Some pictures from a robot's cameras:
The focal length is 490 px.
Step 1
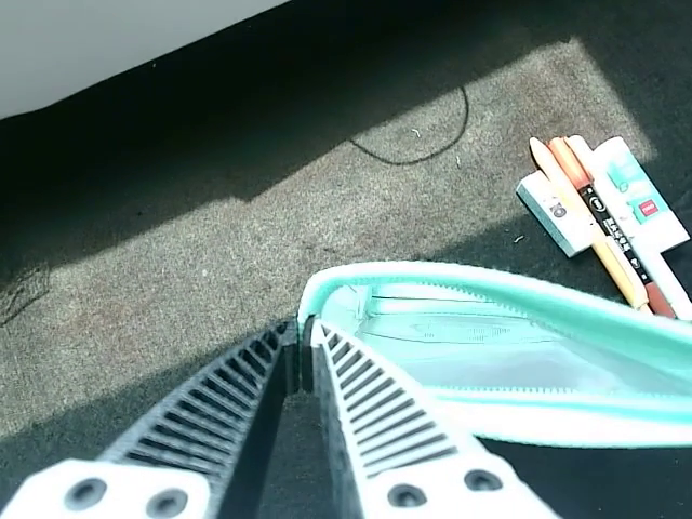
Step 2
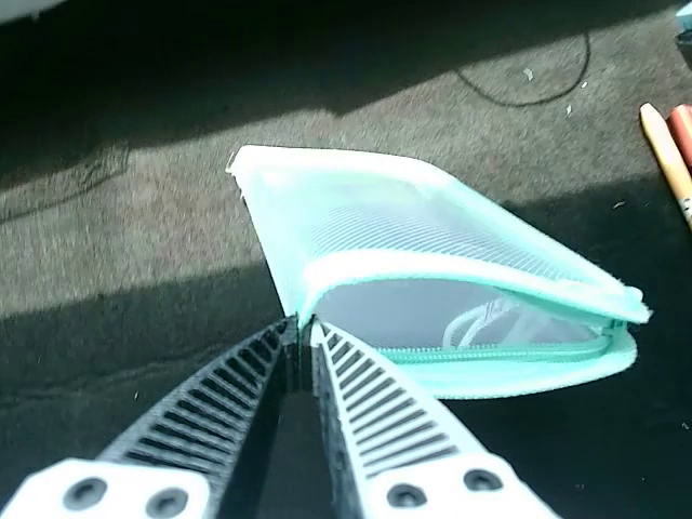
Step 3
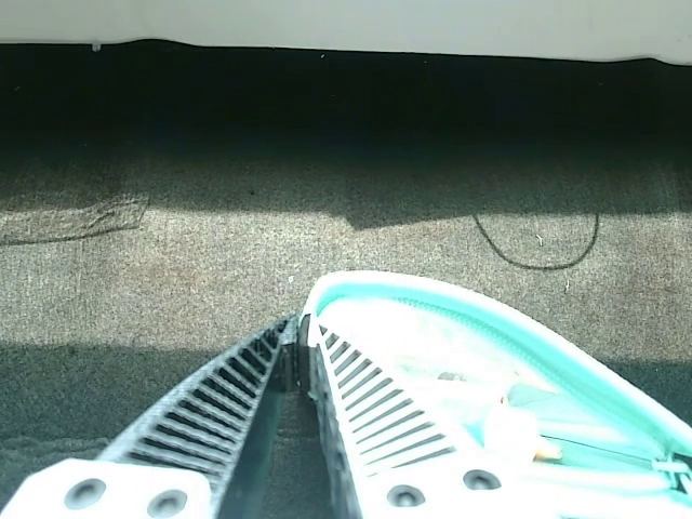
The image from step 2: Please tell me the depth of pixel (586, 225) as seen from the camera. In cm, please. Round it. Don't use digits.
Thirty centimetres

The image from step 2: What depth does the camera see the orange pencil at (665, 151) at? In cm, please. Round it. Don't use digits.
Thirty centimetres

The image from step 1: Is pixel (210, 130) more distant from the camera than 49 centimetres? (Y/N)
N

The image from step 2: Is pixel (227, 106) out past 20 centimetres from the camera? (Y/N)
Y

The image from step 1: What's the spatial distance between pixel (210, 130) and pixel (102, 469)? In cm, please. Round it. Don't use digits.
Thirty centimetres

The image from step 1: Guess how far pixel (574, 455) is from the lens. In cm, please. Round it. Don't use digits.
Twenty-eight centimetres

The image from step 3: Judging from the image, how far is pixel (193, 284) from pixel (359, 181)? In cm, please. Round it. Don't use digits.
Ten centimetres

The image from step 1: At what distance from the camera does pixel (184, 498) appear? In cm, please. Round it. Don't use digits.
Seven centimetres

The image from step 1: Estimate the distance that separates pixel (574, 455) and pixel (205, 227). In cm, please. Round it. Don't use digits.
Twenty-six centimetres

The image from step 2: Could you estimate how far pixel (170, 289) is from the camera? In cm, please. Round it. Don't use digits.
Thirty-one centimetres

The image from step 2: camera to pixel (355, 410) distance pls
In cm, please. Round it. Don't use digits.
Ten centimetres

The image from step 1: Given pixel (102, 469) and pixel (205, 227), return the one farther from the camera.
Pixel (205, 227)

